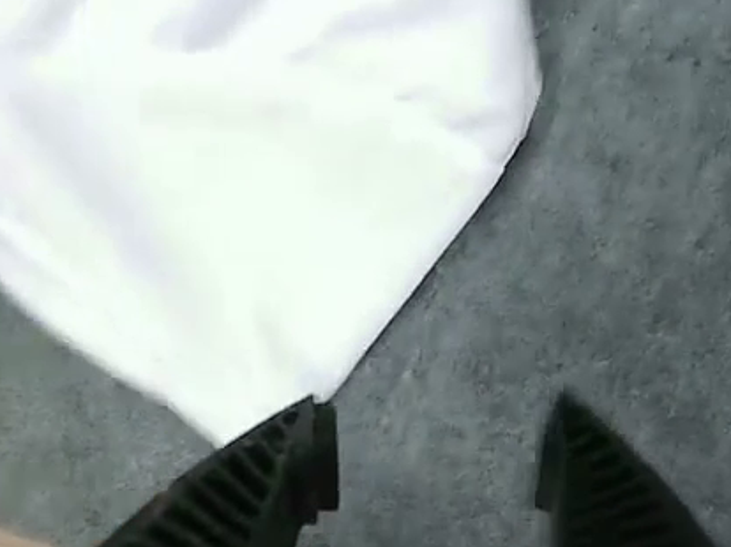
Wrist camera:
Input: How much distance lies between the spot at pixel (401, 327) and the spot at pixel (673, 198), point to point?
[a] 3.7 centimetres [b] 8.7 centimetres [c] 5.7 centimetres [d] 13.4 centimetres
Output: b
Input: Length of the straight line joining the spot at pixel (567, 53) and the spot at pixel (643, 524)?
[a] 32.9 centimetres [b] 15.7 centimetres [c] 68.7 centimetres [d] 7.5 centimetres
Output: b
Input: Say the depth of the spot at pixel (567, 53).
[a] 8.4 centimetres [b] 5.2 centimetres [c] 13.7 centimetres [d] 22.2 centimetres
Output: d
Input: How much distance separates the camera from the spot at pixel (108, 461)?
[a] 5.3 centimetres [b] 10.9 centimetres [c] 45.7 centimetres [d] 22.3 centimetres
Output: d
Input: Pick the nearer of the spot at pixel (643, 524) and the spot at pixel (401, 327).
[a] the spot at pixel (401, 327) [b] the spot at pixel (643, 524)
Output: b
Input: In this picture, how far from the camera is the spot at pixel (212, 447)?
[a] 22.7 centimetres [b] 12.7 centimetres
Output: a
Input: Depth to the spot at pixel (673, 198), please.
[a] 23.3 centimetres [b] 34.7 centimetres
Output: a
